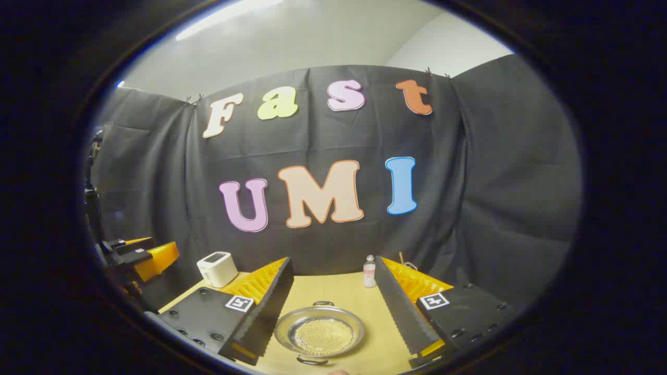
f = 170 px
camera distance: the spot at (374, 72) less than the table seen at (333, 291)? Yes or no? No.
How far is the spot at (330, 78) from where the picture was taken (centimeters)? 74.4 centimeters.
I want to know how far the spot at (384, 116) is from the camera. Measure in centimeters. 74.9 centimeters.
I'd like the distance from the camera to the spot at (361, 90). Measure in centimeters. 74.2 centimeters.
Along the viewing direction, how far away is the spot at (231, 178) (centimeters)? 72.5 centimeters.
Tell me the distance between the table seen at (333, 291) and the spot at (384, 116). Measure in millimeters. 987 millimeters.
